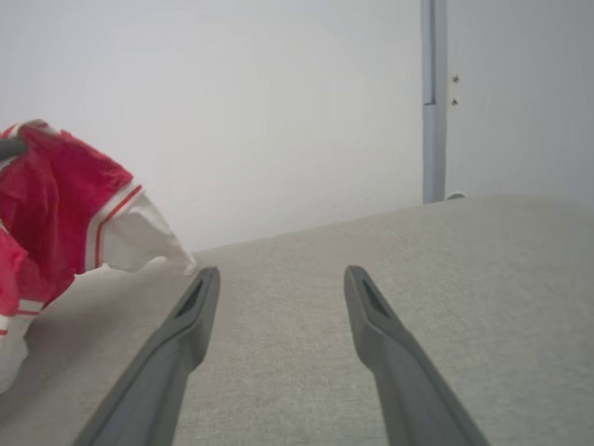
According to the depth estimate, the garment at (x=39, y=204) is 210 millimetres from the camera.
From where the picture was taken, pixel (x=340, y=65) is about 449 millimetres away.
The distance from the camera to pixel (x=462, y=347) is 216 millimetres.
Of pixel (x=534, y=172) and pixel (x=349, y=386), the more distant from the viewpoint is pixel (x=534, y=172).
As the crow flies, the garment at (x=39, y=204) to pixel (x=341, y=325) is 250 millimetres.
